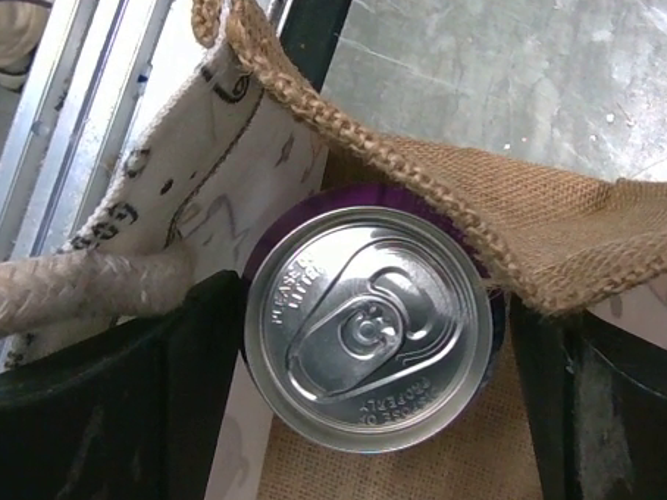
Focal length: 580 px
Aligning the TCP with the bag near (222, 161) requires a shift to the left.
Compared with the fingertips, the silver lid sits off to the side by 0.003 m to the left.
